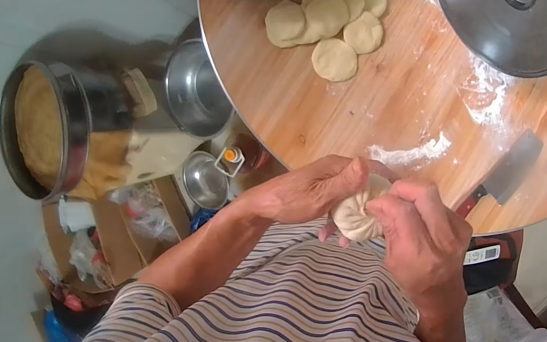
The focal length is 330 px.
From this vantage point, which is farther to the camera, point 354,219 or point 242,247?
point 242,247

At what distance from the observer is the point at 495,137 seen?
0.576 m

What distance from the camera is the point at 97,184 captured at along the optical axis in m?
0.851

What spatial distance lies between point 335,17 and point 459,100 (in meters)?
0.318

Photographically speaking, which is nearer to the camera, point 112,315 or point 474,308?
point 112,315

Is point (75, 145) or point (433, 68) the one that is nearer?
point (433, 68)

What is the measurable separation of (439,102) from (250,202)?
486mm

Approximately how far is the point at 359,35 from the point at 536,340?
3.257ft

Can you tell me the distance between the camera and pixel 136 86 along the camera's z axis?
0.952 meters

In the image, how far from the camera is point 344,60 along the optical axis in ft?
2.080

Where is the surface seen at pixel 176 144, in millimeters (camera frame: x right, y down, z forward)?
(-450, -115, 1452)

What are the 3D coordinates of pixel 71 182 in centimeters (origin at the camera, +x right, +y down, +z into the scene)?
(-55.2, 4.6, 75.8)

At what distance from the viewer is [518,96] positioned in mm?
547

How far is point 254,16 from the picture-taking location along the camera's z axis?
0.673m

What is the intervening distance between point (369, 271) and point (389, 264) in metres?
0.112

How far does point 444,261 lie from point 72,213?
1612 millimetres

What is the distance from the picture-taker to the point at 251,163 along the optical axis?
118.5 cm

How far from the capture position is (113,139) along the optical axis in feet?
2.727

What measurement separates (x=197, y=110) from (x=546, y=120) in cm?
114.9

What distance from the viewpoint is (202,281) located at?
362mm

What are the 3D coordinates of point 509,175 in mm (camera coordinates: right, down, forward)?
(513, 25, 576)

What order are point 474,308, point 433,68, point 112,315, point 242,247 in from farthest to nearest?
point 474,308 → point 433,68 → point 242,247 → point 112,315

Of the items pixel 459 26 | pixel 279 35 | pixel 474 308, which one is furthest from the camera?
pixel 474 308
